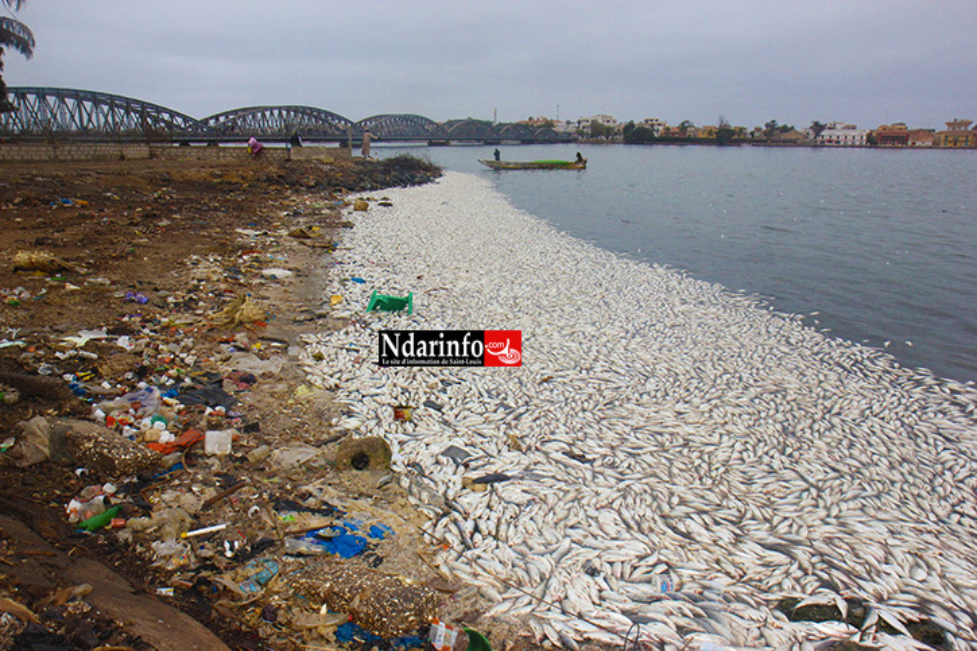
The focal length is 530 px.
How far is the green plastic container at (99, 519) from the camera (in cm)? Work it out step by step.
Opposite edges: (78, 528), (121, 507)
True size ≈ 37.9 cm
Size in the image = √((121 − 78)² + (528 − 507)²) = 48 px
Distance = focal length × true size ÷ size in the image = 530 × 37.9 ÷ 48 = 418.5 cm
